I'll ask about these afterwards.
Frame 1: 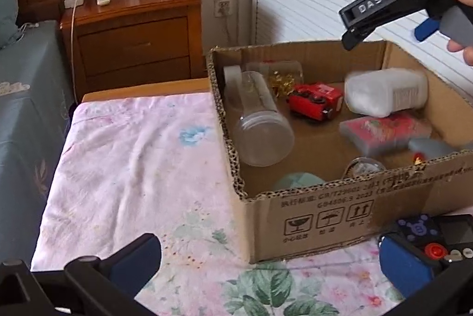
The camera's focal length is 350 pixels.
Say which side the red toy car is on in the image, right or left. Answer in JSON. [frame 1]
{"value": "right"}
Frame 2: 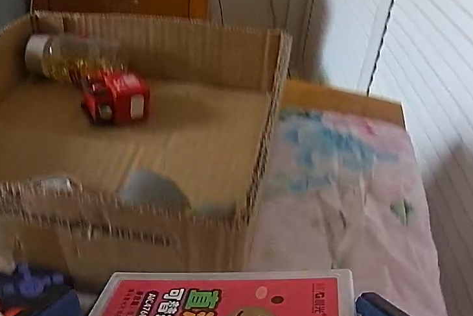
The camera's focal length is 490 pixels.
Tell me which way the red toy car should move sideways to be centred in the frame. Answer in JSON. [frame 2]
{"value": "right"}
